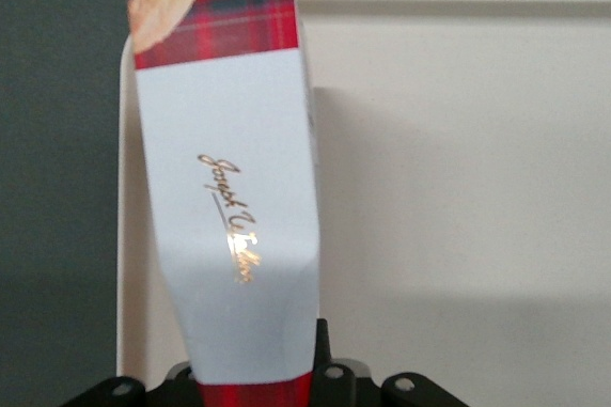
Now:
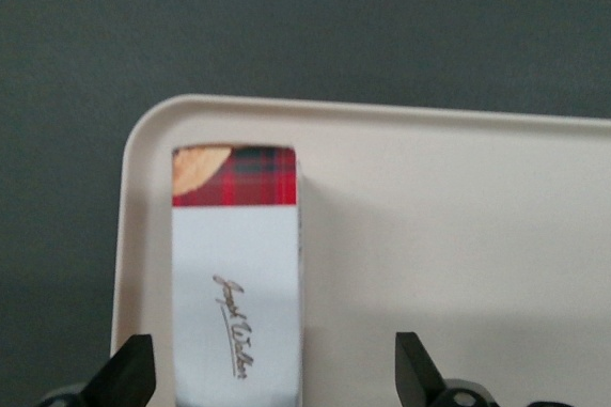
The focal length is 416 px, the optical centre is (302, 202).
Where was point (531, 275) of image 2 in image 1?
[561, 193]
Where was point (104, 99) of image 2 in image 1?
[106, 26]
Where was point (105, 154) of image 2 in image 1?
[110, 84]
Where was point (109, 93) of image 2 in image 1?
[111, 19]
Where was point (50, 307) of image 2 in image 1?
[61, 244]
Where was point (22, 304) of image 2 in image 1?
[33, 243]
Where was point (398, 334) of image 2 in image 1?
on the gripper
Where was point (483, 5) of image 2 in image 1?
out of view
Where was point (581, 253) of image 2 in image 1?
out of view
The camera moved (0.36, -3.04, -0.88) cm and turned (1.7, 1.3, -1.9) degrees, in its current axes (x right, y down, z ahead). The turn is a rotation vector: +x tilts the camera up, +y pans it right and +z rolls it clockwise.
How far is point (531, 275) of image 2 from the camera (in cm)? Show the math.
Match in image 1: (561, 193)
Lens distortion: small
Without the rotation = (561, 193) rotated by (-1.7, -1.3, 1.9) degrees = (548, 214)
Shift in y = 214 − 275 = -61 px
Pixels from centre = 214 − 202 = 12 px
Depth = (focal length × move down − pixels from centre × move ahead) / shift = (416 × (-3.04) − 12 × (-0.88)) / (-61) = (-1264.64 − (-10.56)) / (-61) = -1254.08 / (-61) = 20.6 cm
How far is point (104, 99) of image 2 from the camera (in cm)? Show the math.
Match in image 1: (106, 26)
Lens distortion: small
Without the rotation = (106, 26) rotated by (-1.7, -1.3, 1.9) degrees = (103, 32)
Shift in y = 32 − 99 = -67 px
Pixels from centre = 32 − 202 = -170 px
Depth = (focal length × move down − pixels from centre × move ahead) / shift = (416 × (-3.04) − (-170) × (-0.88)) / (-67) = (-1264.64 − 149.6) / (-67) = -1414.24 / (-67) = 21.1 cm
